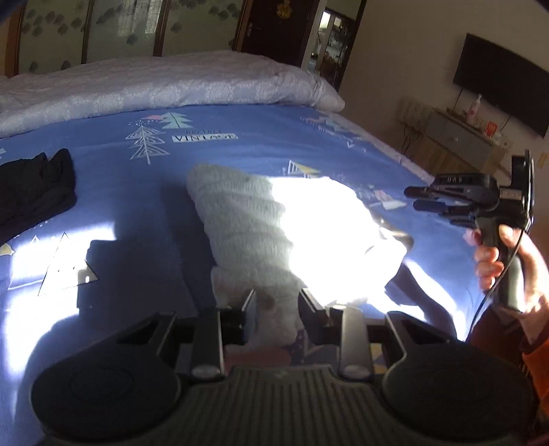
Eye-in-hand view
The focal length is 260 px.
closer to camera: the surface at 307,35 or the rolled pale quilt near 172,86?

the rolled pale quilt near 172,86

Which is more close to camera, the low cabinet near 460,141 or the blue patterned bedsheet near 240,151?

the blue patterned bedsheet

What depth does the camera see the surface at 131,246 at? Spell it out.

twenty-nine centimetres

At what distance from the camera does the surface at 300,157 appear? Spell it out.

sixty-one centimetres

The surface at 352,354 is how far from the camera? Spell it out.

seven centimetres

depth of the surface at 185,66
Spell it out.

ninety centimetres

The low cabinet near 460,141 and the rolled pale quilt near 172,86: distance? Spell it out.

one hundred thirty centimetres

Please tell me the depth of the surface at 397,434 as seen from the camera. Spell it out.

four centimetres

